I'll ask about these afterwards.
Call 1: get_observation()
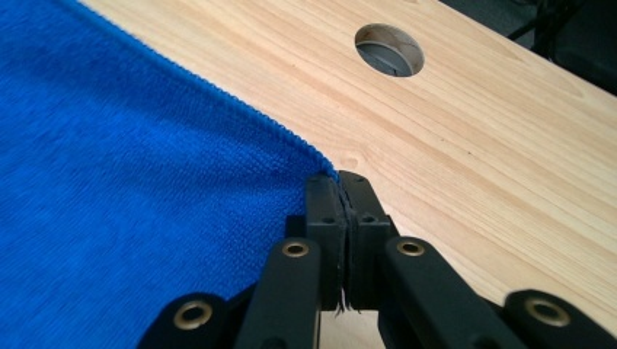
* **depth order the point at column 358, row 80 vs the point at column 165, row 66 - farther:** the point at column 358, row 80
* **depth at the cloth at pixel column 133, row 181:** 12 centimeters
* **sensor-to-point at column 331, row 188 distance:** 10 centimeters
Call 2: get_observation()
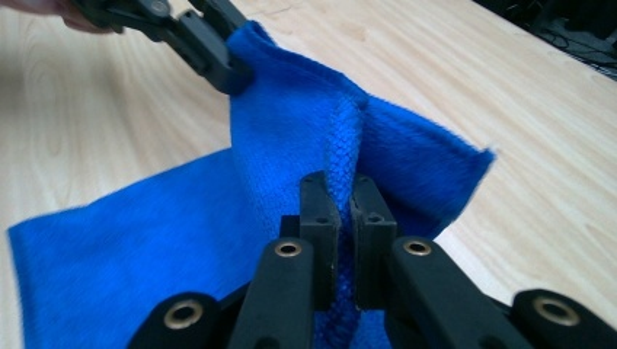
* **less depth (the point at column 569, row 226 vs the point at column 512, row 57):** the point at column 569, row 226
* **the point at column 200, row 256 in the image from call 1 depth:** 11 centimeters
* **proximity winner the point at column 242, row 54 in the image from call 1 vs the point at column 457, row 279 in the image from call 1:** the point at column 457, row 279 in the image from call 1
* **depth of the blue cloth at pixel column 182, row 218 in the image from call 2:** 20 centimeters
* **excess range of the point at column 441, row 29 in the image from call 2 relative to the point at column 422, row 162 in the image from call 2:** 25 centimeters
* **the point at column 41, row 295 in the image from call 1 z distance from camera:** 9 centimeters
